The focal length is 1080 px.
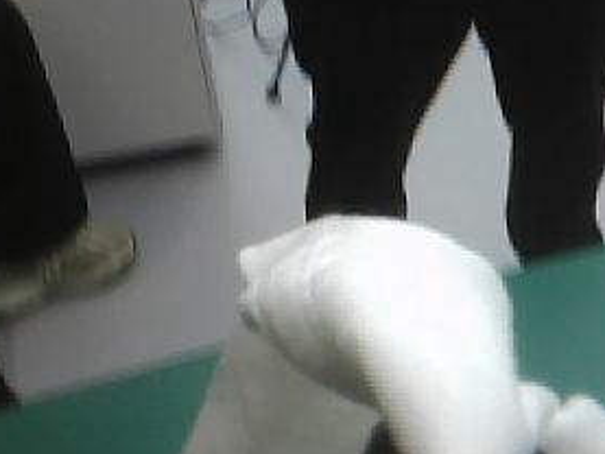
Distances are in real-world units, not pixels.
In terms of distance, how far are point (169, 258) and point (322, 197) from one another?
2.087 feet

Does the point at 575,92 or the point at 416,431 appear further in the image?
the point at 575,92

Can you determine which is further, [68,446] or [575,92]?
[575,92]

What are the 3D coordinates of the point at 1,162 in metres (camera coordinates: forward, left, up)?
(1.708, 0.446, 0.098)

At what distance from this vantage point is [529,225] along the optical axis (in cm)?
154.3

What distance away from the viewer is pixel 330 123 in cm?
141.0

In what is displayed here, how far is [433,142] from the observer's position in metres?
2.17

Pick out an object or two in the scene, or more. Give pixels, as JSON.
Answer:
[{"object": "T-shirt", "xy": [398, 343]}]

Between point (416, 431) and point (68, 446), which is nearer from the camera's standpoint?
point (416, 431)

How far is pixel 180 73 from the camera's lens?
211.8 cm

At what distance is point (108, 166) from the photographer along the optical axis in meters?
2.29

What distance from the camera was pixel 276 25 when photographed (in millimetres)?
2604

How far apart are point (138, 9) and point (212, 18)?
64.0 centimetres

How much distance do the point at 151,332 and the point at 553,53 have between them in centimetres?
95.0

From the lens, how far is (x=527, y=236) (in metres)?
1.56

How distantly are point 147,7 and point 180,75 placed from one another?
0.15 meters

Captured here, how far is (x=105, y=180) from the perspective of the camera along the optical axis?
2.27m

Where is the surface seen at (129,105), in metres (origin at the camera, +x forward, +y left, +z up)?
(2.139, 0.326, 0.233)
